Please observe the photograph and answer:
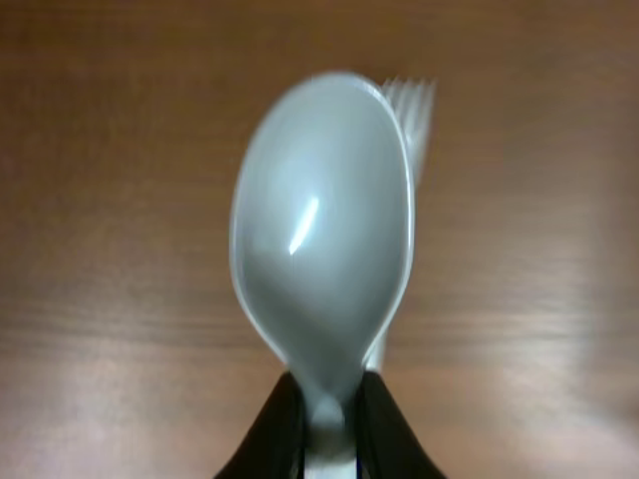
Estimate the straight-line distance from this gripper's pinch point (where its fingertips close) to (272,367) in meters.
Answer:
0.154

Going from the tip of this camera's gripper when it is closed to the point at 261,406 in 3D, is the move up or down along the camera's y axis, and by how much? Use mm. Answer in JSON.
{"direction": "down", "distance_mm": 63}

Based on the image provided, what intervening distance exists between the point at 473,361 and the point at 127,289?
19.1cm

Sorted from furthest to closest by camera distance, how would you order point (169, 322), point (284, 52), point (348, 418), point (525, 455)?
point (525, 455) > point (169, 322) > point (284, 52) > point (348, 418)

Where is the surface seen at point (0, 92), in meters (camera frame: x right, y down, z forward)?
(-0.138, -0.064, 0.191)

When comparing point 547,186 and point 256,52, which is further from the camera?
point 547,186

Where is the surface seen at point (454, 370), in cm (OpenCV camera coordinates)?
(7.7, 7.5, 24.3)

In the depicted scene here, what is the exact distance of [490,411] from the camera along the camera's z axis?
10.02 inches

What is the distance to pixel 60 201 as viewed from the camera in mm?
208

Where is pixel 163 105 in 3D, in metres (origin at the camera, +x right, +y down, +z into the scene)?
(-0.069, -0.059, 0.193)

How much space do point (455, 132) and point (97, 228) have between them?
177mm

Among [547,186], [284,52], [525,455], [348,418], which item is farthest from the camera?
[525,455]

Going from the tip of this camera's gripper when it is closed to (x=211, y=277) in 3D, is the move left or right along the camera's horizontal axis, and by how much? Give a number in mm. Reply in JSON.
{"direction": "left", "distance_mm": 57}

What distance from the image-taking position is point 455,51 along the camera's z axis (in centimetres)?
18.4

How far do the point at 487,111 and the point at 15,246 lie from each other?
235mm

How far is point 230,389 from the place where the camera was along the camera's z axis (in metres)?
0.247

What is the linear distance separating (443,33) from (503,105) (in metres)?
0.042

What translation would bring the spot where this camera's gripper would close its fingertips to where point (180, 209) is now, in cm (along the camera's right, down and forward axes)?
(-6.9, -4.8, 11.4)

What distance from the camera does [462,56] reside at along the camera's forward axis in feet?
0.606

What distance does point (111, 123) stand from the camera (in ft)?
0.641

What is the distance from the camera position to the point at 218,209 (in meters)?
0.210

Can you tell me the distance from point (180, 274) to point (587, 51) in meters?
0.216

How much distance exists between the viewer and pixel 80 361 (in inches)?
9.45

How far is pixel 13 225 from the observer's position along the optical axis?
0.697 ft

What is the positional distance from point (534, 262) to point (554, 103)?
79mm

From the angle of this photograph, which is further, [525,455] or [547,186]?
[525,455]

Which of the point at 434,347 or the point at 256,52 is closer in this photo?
the point at 256,52
